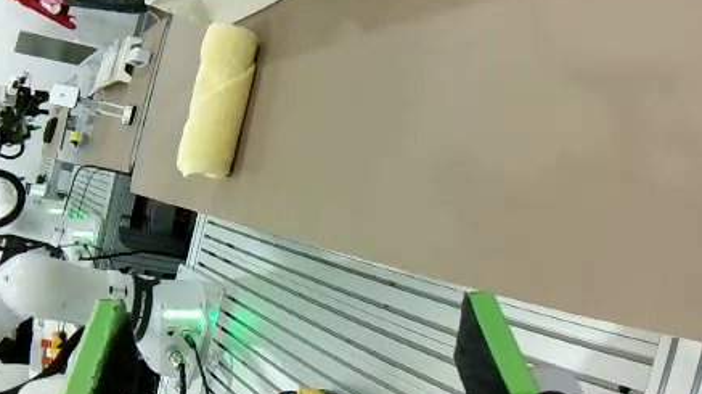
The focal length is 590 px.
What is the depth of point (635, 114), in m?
0.328
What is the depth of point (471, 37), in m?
0.471
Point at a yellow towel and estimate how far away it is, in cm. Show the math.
Location: (220, 98)
Opposite edges: (202, 175), (236, 26)
Apparent size = √((236 − 202)² + (175 − 26)²) = 153 px
Actual size ≈ 21.2 cm
Distance = focal length × actual size ÷ apparent size = 590 × 21.2 ÷ 153 = 81.8 cm
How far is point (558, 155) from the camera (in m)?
0.374
